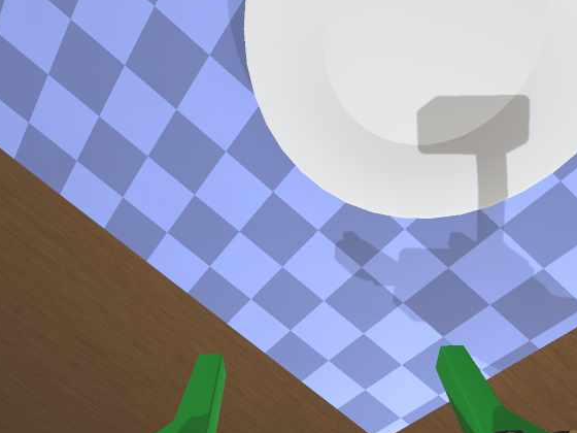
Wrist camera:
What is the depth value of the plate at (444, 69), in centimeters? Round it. 25
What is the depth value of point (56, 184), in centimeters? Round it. 35
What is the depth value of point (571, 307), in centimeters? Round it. 29
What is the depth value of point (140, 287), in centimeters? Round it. 157
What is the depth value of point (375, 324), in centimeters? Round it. 33
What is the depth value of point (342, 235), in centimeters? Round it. 31
